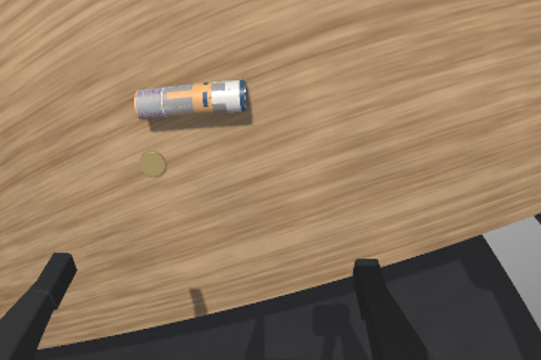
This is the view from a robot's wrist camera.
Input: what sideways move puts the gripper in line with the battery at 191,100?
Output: 0.9 in to the left.
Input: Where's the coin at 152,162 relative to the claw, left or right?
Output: Left.
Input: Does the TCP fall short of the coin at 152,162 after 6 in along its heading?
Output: No.
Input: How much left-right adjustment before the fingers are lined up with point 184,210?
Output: 1.6 in to the left.
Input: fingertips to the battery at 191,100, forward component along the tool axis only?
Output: ~4.3 in.
